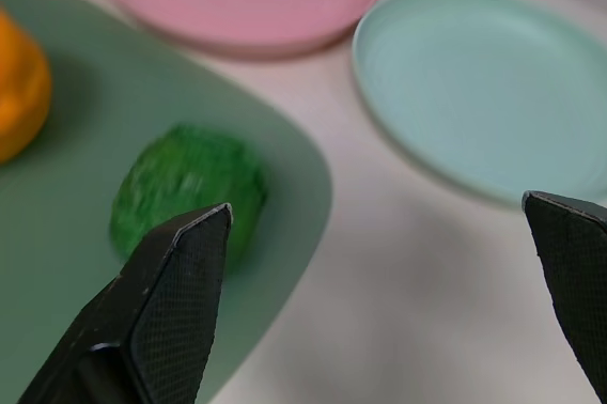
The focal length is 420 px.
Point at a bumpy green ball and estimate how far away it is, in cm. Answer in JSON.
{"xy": [196, 168], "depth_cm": 14.9}
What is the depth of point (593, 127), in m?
0.279
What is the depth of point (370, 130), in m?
0.250
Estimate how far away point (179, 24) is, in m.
0.271
